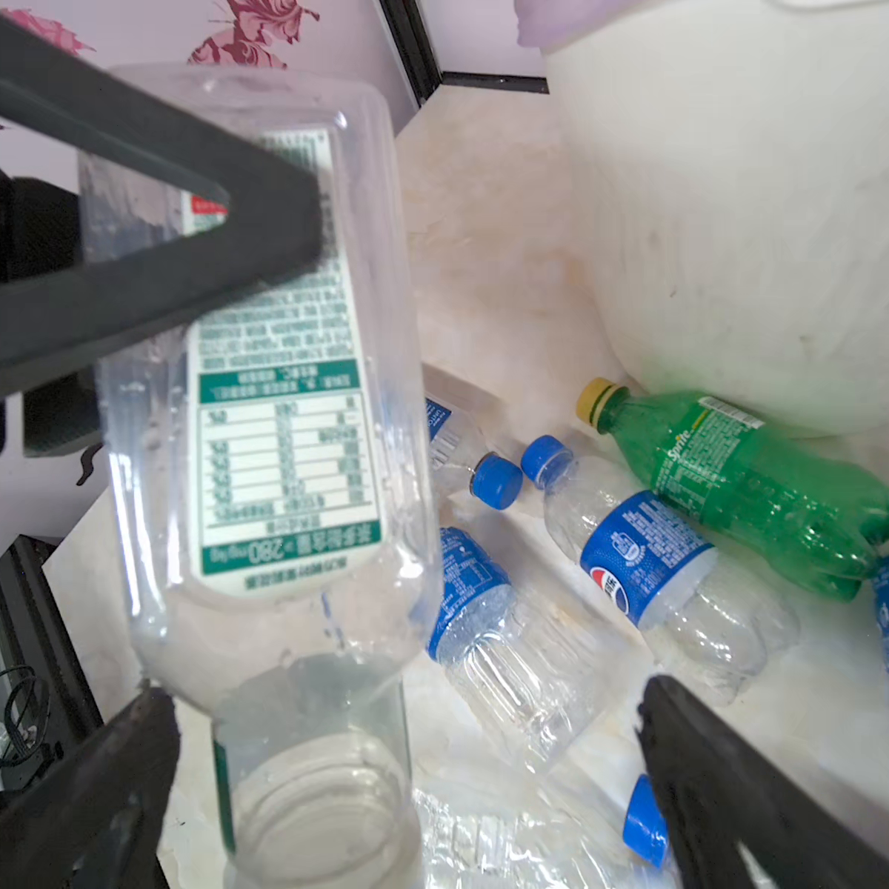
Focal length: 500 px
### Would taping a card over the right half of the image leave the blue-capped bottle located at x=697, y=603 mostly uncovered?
no

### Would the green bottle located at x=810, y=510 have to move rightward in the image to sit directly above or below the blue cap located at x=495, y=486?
no

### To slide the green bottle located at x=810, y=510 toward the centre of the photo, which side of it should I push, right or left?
right

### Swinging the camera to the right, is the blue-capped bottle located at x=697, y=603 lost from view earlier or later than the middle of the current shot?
later

